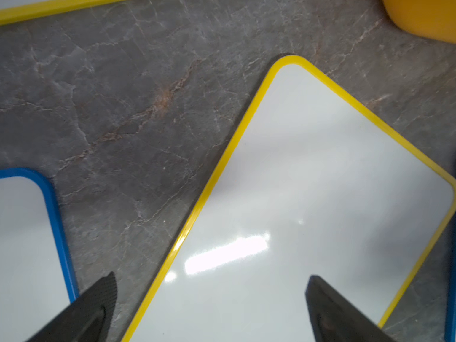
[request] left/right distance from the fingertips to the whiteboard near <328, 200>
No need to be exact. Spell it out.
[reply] right one hundred five millimetres
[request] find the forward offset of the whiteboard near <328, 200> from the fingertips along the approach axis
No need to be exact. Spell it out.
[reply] eighty-one millimetres
